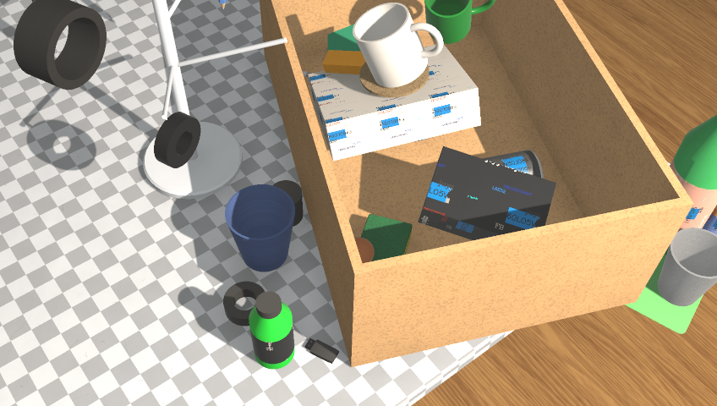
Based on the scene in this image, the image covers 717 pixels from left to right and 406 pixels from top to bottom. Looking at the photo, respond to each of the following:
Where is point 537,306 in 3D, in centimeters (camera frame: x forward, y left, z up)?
(101.6, -22.8, -13.2)

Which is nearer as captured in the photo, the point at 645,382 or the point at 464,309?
the point at 464,309

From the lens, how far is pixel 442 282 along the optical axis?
2.960 feet

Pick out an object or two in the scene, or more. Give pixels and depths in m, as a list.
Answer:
- box [484,197]: 1.049 m
- cup [694,258]: 1.083 m

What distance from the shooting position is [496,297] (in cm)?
96.6

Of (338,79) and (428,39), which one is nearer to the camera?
(338,79)

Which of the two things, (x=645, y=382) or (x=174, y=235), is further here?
(x=645, y=382)

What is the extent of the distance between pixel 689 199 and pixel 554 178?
1.013 ft

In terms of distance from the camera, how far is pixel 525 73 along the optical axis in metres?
1.271

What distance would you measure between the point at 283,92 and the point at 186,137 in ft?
0.782

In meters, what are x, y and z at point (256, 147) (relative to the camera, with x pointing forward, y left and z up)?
(1.238, 0.158, 0.086)

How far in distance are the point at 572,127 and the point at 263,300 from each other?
1.707ft

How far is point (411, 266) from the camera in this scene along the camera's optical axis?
0.857 meters

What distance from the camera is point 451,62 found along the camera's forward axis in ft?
3.833

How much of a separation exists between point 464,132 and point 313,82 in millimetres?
257

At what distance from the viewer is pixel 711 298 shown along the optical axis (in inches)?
84.31

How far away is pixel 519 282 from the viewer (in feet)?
3.124

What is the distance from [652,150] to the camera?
3.144 feet
